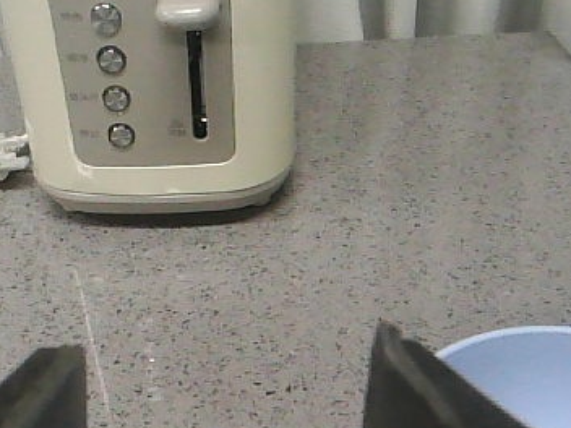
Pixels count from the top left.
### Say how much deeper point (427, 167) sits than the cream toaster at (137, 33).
~126 millimetres

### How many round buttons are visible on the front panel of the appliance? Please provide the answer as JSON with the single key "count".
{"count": 4}

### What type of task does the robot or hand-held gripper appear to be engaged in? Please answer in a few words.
A kitchen countertop manipulation task

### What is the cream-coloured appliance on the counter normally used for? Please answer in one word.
Toasting

